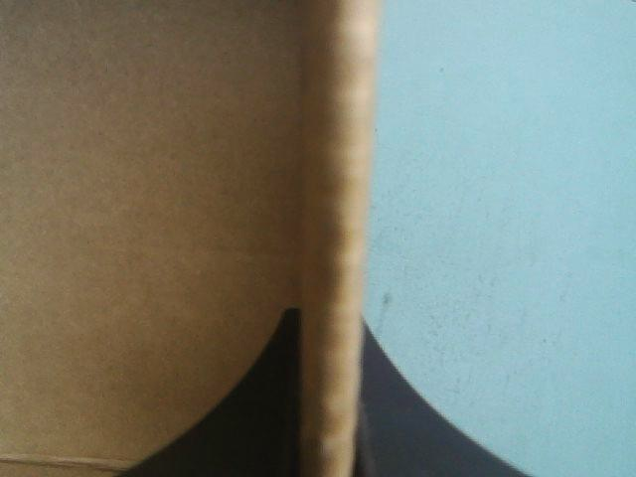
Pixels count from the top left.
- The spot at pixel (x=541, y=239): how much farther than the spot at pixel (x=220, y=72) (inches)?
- Roughly 10.8 inches.
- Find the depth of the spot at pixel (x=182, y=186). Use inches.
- Roughly 5.7 inches.
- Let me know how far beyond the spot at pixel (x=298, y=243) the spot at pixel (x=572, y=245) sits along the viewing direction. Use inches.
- Roughly 10.4 inches.
